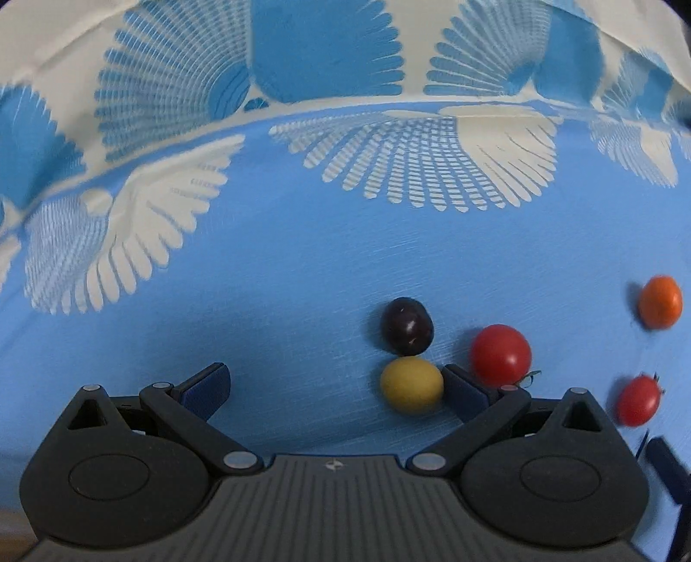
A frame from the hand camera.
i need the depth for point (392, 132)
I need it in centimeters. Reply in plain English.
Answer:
Around 23.2 cm.
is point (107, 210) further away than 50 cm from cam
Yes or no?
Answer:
no
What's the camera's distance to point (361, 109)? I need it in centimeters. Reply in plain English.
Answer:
Looks like 24.5 cm.
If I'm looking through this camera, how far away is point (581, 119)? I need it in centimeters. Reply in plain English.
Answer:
Maybe 25.2 cm.
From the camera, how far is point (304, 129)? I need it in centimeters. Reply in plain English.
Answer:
About 23.5 cm from the camera.
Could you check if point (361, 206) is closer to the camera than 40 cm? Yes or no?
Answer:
yes
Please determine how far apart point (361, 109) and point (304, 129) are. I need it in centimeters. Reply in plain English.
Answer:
About 5.5 cm apart.
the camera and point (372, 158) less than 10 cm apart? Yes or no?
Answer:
no
